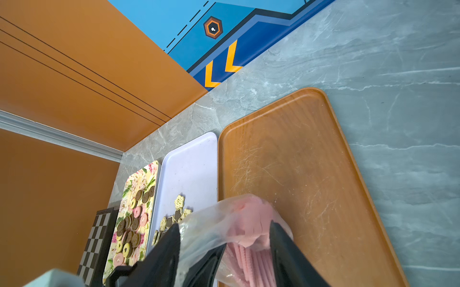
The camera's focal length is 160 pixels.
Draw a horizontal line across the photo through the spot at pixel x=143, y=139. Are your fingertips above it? no
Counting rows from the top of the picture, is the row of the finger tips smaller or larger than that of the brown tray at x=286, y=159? larger
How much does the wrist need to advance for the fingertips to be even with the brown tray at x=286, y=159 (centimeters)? around 16.0 cm
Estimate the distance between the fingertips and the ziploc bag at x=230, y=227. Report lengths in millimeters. around 54 mm
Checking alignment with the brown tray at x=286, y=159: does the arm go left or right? right
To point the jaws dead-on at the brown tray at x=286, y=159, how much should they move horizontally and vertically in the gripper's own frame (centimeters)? 9.9 cm to the right, 5.6 cm down
